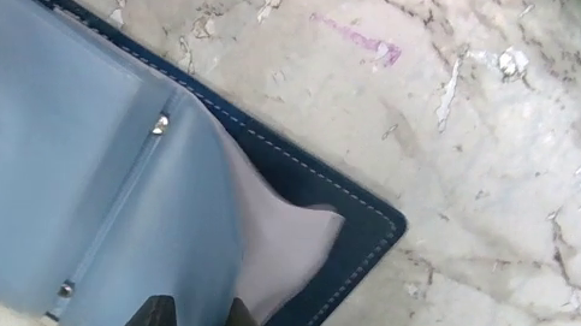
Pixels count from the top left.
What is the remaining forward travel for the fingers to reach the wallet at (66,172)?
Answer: About 3.5 cm
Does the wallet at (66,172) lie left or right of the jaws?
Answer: Left
